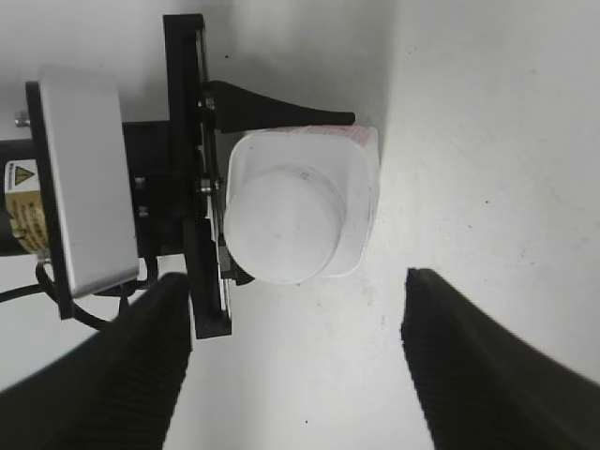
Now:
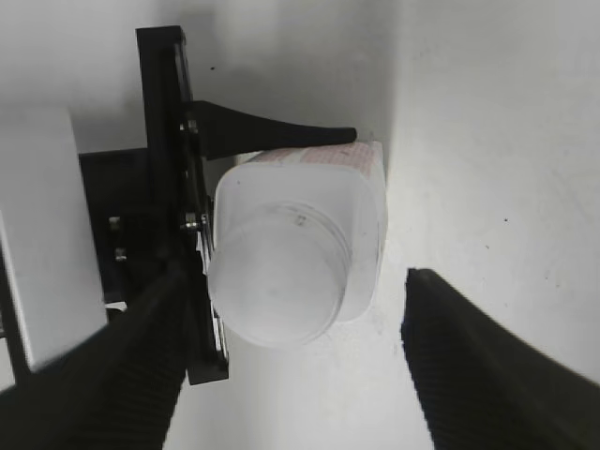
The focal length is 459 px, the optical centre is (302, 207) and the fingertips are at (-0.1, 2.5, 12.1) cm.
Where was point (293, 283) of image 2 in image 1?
[297, 227]
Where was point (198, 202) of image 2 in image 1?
[212, 171]
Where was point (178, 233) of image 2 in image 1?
[194, 196]
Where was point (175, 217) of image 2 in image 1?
[192, 182]
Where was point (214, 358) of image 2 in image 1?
[219, 316]
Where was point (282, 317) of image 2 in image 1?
[286, 256]
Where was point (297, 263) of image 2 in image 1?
[300, 210]
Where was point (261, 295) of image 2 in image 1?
[269, 237]
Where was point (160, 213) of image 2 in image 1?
[180, 176]
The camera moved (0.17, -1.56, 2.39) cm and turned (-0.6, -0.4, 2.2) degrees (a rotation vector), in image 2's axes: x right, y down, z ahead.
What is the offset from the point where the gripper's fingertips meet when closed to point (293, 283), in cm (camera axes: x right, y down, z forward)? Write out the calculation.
Same point in image 1: (297, 227)
Lens distortion: small
Without the rotation = (297, 227) rotated by (0.6, 0.4, -2.2) degrees = (301, 222)
Disparity in y = 222 − 283 = -61 px
Pixels from centre = 222 − 207 = 15 px
Depth = (focal length × move down − pixels from centre × move ahead) ÷ disparity = (459 × (-1.56) − 15 × 2.39) ÷ (-61) = (-716.04 − 35.85) ÷ (-61) = -751.89 ÷ (-61) = 12.3 cm
Right of the camera = (x − centre x) × depth ÷ focal length = (293 − 302) × 12.3 ÷ 459 = -0.2 cm
Down from the camera = (y − centre y) × depth ÷ focal length = (283 − 207) × 12.3 ÷ 459 = 2.0 cm
From the fingertips = (right, down, depth) − fingertips = (-0.2, 2.0, 12.3) − (-0.1, 2.5, 12.1) = (-0.1, -0.5, 0.2) cm
Would closing now pinch that exact spot? yes
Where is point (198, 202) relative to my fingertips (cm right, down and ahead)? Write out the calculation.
Same point in image 1: (212, 171)
Lens distortion: small
Without the rotation = (212, 171) rotated by (0.6, 0.4, -2.2) degrees = (214, 170)
Disparity in y = 170 − 202 = -32 px
Pixels from centre = 170 − 207 = -37 px
Depth = (focal length × move down − pixels from centre × move ahead) ÷ disparity = (459 × (-1.56) − (-37) × 2.39) ÷ (-32) = (-716.04 − (-88.43)) ÷ (-32) = -627.61 ÷ (-32) = 19.6 cm
Right of the camera = (x − centre x) × depth ÷ focal length = (198 − 302) × 19.6 ÷ 459 = -4.4 cm
Down from the camera = (y − centre y) × depth ÷ focal length = (202 − 207) × 19.6 ÷ 459 = -0.2 cm
From the fingertips = (right, down, depth) − fingertips = (-4.4, -0.2, 19.6) − (-0.1, 2.5, 12.1) = (-4.3, -2.7, 7.5) cm
Would closing now pinch that exact spot? no
